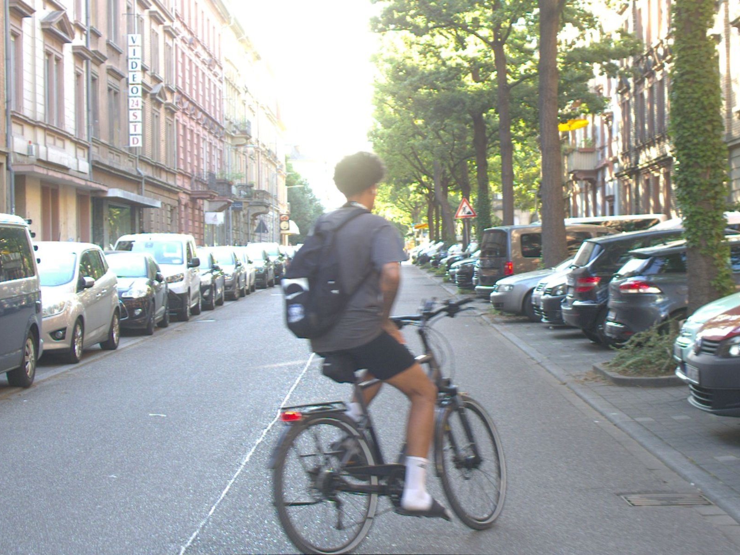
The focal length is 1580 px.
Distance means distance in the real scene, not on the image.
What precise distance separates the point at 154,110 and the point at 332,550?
51.4 meters

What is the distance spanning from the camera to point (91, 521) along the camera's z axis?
29.2ft

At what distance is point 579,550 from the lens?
8.02 metres

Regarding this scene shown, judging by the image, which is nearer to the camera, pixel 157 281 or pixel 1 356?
pixel 1 356

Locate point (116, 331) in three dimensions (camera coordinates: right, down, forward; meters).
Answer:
(-3.80, 0.81, 23.73)

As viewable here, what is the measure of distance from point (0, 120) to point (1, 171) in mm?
1233

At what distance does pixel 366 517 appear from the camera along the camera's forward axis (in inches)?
301

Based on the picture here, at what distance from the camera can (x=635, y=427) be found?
13177 millimetres

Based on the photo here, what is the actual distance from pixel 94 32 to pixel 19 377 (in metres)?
32.7

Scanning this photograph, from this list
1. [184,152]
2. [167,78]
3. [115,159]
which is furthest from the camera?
[184,152]

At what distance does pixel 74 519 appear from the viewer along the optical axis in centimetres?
906

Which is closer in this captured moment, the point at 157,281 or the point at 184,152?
the point at 157,281

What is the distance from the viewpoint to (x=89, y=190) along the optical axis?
159 ft

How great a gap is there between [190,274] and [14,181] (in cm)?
911

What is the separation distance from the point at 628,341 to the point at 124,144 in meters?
37.4

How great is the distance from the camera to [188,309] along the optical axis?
3227 centimetres

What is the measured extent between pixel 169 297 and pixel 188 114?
4451cm

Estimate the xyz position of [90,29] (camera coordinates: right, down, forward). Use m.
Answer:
(-8.75, -7.73, 49.54)

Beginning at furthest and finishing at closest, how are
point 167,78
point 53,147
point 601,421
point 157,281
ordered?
point 167,78, point 53,147, point 157,281, point 601,421

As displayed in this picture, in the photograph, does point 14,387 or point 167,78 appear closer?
point 14,387

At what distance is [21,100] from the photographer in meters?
39.9

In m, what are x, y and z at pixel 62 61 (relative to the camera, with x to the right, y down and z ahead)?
(-8.79, -6.13, 45.14)

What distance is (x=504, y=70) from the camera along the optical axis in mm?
53484
